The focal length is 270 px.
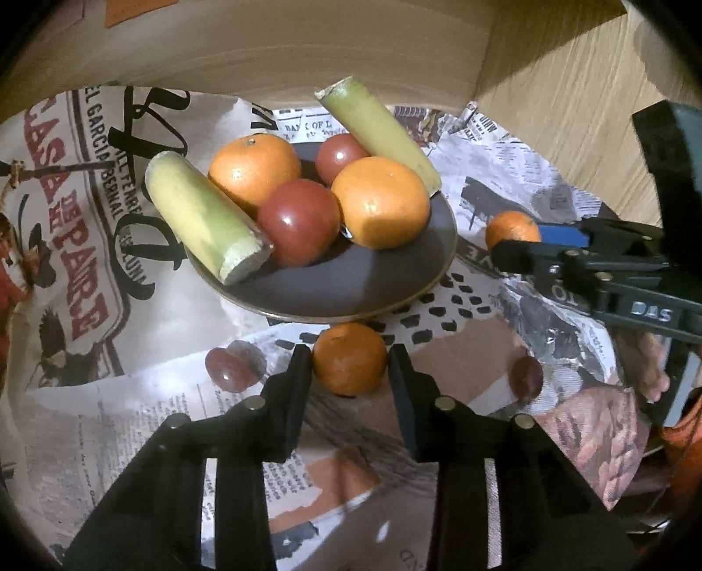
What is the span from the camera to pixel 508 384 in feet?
0.42

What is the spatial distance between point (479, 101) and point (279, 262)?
16.98 inches

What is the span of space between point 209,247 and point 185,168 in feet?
0.21

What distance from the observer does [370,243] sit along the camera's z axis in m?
0.16

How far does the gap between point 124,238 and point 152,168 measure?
0.08 m

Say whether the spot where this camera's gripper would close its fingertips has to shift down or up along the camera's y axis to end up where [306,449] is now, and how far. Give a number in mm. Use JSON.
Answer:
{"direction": "down", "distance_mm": 39}

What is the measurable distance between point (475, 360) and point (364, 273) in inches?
3.28

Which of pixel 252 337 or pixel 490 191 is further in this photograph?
pixel 490 191

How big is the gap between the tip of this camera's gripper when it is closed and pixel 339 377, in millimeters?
24

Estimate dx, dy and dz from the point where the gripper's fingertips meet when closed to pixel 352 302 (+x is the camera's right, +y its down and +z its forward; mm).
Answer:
(1, -25, 10)

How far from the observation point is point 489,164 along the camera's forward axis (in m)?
0.33

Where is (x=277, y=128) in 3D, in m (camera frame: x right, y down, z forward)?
(-0.087, -0.182, 0.271)

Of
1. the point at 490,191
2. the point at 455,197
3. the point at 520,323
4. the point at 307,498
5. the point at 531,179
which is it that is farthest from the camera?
the point at 531,179

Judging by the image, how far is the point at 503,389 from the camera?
125 millimetres

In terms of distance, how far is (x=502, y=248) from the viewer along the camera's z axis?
0.433 ft

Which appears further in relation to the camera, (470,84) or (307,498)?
(470,84)

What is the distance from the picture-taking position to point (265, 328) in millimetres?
141

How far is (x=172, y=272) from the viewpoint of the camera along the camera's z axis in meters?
0.15

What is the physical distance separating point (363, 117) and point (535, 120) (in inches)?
11.78

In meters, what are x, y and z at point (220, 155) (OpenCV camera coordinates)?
(-0.087, -0.085, 0.149)

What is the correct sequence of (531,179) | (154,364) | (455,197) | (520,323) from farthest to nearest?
(531,179) → (455,197) → (520,323) → (154,364)

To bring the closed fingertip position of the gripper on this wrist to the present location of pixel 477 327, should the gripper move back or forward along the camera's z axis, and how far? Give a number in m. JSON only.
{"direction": "forward", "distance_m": 0.021}

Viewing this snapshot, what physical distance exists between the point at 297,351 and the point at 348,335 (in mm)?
23

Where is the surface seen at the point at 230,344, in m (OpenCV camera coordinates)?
(-0.065, 0.033, 0.132)

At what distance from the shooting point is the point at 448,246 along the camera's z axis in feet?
0.55

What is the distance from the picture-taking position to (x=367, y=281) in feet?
0.52

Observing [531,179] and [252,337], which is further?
[531,179]
